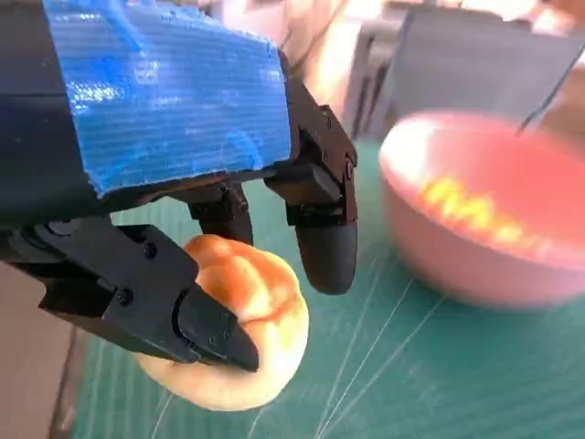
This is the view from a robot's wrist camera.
Determine whether the spot at pixel (369, 228) is located at a distance greater than 0.15 m from the camera. Reply YES or NO.
Answer:
YES
Judging from the image, how far is the spot at pixel (456, 389) from the spot at pixel (93, 287), in metres? A rough figure will do. Tell me briefly.
Answer:
~0.25 m
At what distance from the camera does the spot at pixel (93, 287) appear, in metres? A rough figure will do. Tell me briefly.
Answer:
The spot at pixel (93, 287) sits about 0.07 m away.
depth from camera for the spot at pixel (456, 389)
Report lengths in metres. A rough figure will do. Tell me briefly.
Answer:
Close to 0.24 m.
How far off is the spot at pixel (264, 413) from the spot at pixel (369, 228), in metres? A rough figure will do. Tell me briefly.
Answer:
Roughly 0.21 m in a straight line.
Is the spot at pixel (264, 413) or the spot at pixel (501, 152) the nearer one? Tell me briefly.
Answer:
The nearer one is the spot at pixel (264, 413).
Give me the range from the camera to the spot at pixel (569, 374). Report lengths in metres. A rough figure will do. Tell me briefly.
Answer:
Depth: 0.26 m.
Camera distance of the spot at pixel (375, 400), in metres? A rough figure will do. Tell me briefly.
Answer:
Estimated at 0.23 m.
